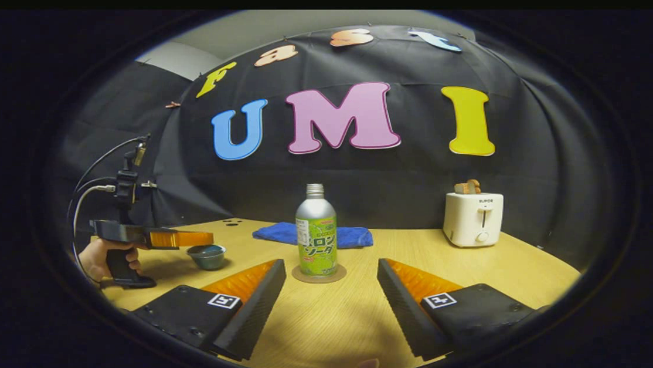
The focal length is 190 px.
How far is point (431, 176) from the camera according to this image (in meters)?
0.52

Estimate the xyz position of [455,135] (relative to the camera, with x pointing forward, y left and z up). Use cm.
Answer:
(46.8, -40.3, 18.2)

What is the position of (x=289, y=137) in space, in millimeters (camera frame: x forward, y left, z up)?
(622, 129, 184)

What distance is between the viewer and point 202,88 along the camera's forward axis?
70.4 centimetres

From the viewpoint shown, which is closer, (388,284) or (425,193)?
(388,284)

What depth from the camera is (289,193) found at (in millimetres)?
662

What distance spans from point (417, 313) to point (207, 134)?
936mm

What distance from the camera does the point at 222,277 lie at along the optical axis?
10.52 inches

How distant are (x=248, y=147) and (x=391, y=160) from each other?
1.669 feet

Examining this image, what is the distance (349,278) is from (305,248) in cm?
10.6

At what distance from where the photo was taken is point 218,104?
2.227 feet

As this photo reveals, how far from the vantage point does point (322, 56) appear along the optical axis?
551mm

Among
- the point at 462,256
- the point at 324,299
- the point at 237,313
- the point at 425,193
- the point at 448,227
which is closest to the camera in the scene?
the point at 237,313

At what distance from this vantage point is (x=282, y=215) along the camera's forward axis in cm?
69.2

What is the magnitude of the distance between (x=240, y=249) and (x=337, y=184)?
376mm

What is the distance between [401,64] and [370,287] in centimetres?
72.8

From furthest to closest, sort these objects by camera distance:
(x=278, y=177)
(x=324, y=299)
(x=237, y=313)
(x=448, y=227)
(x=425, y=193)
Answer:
(x=278, y=177) > (x=425, y=193) > (x=448, y=227) > (x=324, y=299) > (x=237, y=313)

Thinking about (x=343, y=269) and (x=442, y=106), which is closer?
(x=343, y=269)

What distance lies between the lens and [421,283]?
0.09 m

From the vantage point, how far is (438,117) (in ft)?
1.56

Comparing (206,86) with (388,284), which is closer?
(388,284)

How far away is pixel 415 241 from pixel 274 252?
382 mm

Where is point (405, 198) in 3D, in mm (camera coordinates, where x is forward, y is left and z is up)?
(553, -251, -51)
